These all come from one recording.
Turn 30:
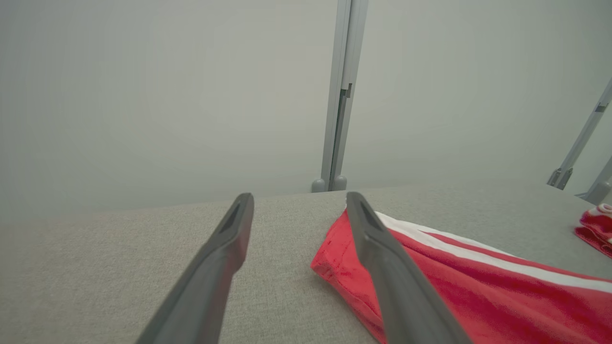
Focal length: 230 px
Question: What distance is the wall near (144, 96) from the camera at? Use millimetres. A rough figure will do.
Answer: About 484mm from the camera.

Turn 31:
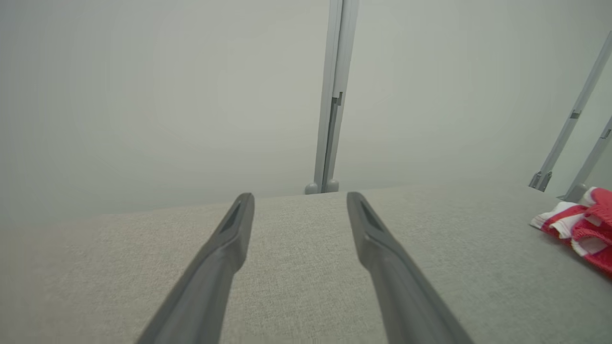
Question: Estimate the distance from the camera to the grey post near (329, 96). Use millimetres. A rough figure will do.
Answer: About 622mm from the camera.

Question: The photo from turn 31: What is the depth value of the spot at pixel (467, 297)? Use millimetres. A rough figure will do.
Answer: Close to 225mm.

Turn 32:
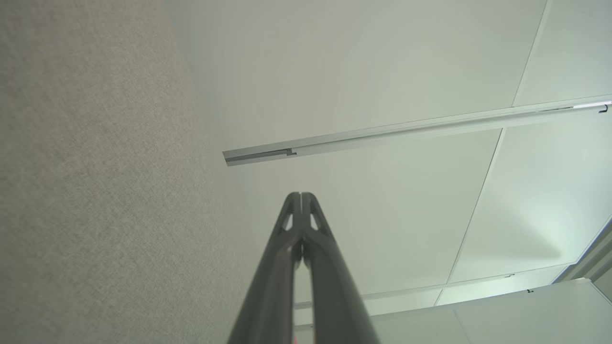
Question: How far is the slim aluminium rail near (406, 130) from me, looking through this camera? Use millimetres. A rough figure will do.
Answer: I'd estimate 726mm.

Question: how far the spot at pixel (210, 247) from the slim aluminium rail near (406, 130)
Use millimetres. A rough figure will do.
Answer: Best guess: 652mm.

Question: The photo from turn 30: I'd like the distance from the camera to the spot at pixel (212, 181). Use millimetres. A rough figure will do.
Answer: Depth: 612mm.

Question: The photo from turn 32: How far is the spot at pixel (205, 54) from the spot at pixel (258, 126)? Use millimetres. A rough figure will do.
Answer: Somewhere around 234mm.

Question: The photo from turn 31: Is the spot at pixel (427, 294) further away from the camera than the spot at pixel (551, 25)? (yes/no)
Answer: no

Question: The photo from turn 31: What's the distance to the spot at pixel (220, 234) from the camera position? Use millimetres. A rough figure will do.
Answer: I'd estimate 80mm.

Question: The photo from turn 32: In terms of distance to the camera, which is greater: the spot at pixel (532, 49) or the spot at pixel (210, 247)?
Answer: The spot at pixel (532, 49), I'd say.

